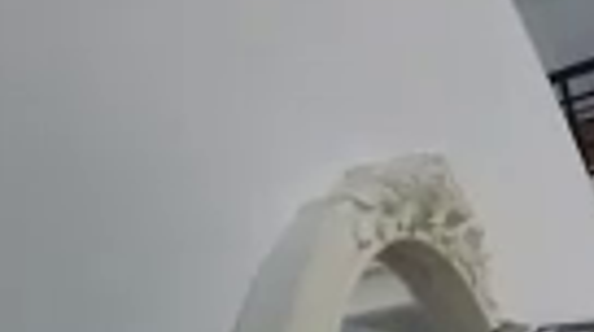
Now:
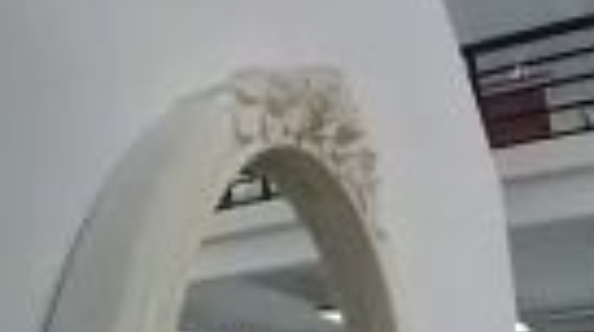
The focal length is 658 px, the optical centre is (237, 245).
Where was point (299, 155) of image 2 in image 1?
[413, 244]
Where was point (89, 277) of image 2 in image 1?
out of view
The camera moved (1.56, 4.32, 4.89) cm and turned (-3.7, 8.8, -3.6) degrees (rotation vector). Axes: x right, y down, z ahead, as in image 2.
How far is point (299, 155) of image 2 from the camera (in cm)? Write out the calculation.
Same point in image 1: (413, 244)
Lens distortion: small
Without the rotation = (413, 244) rotated by (3.7, -8.8, 3.6) degrees = (309, 210)
Parallax in y = 210 - 155 = 55 px
Pixels from centre = 210 - 245 = -35 px
Depth = (focal length · move down - pixels from centre · move ahead) / parallax = (658 · 4.32 - (-35) · 4.89) / 55 = (2842.56 - (-171.15)) / 55 = 3013.71 / 55 = 54.8 cm
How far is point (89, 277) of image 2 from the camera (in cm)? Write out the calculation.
Same point in image 1: out of view, so can't triangulate
Depth by eye ≈ 33.7 cm
